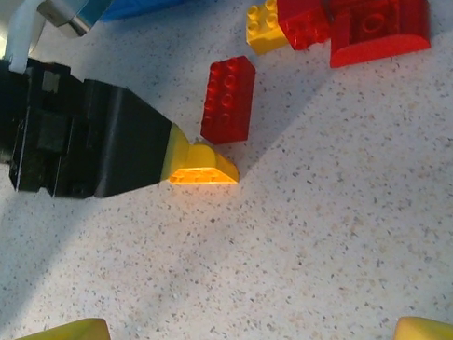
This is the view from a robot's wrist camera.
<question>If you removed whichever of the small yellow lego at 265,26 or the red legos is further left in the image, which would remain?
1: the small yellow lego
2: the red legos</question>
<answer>2: the red legos</answer>
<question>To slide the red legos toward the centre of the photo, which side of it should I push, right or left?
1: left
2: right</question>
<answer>2: right</answer>
